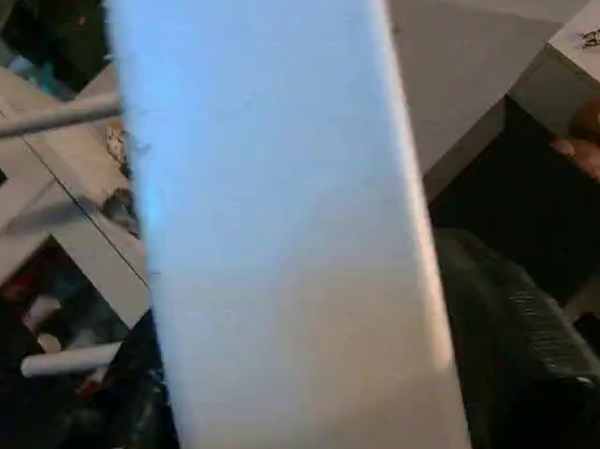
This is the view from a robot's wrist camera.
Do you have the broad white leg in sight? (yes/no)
yes
